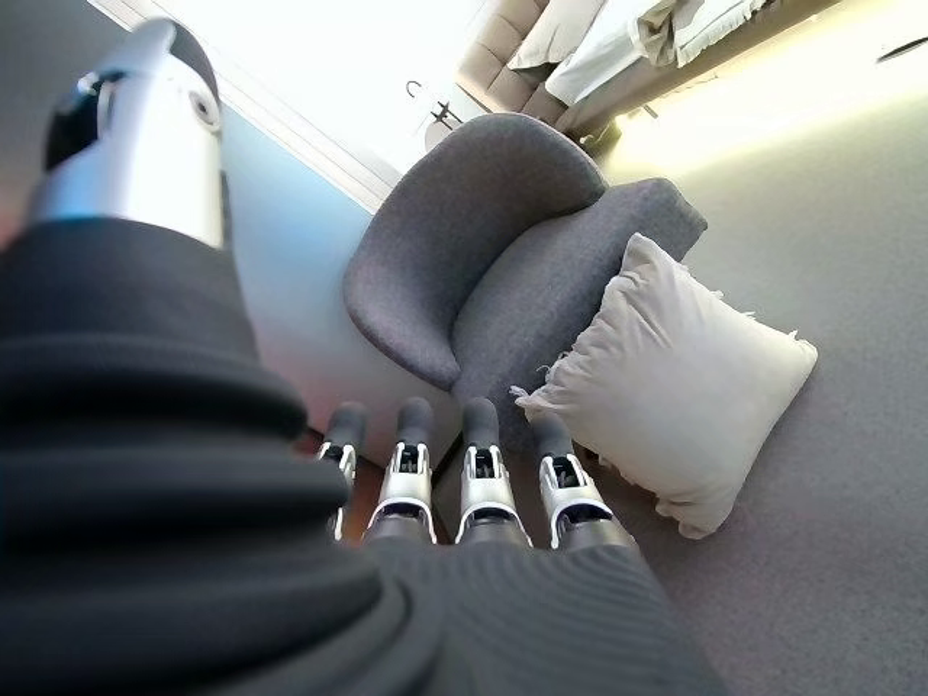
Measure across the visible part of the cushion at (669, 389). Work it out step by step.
Physical size ≈ 29.8 cm
Edges: (616, 466), (728, 306)
Size in pixels = √((728 - 616)² + (466 - 306)²) = 195 px
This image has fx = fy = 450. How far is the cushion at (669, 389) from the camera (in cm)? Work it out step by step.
Distance from the camera = focal length · physical size / size in pixels = 450 · 29.8 / 195 = 68.8 cm
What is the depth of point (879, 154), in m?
0.862
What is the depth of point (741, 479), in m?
0.658
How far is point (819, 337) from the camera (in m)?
0.755
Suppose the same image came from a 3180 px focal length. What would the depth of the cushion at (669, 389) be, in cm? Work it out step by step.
Distance from the camera = focal length · physical size / size in pixels = 3180 · 29.8 / 195 = 486.0 cm
